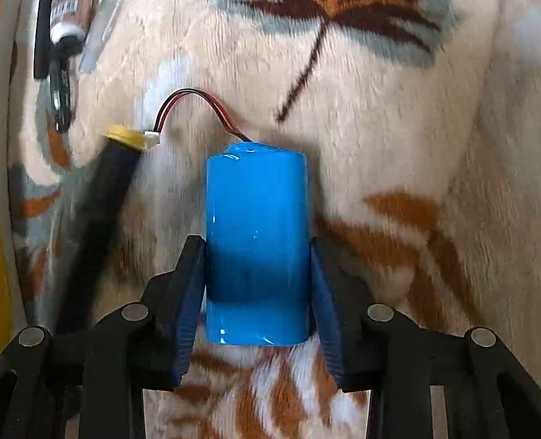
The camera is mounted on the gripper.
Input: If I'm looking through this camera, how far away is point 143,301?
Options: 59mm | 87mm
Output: 87mm
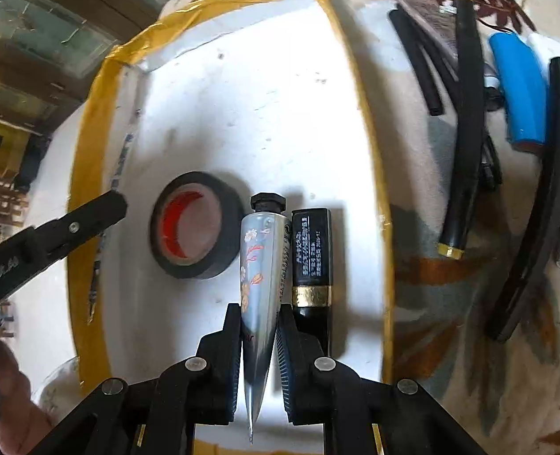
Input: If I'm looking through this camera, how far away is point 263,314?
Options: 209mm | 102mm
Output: 102mm
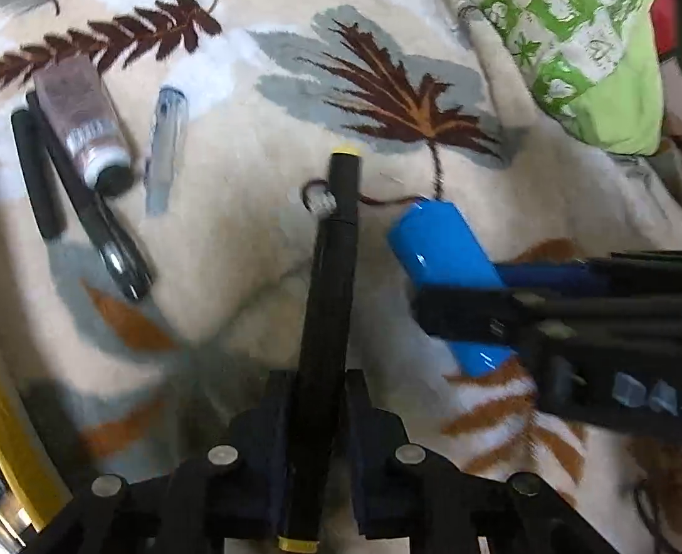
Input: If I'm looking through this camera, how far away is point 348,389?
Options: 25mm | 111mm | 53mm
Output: 111mm
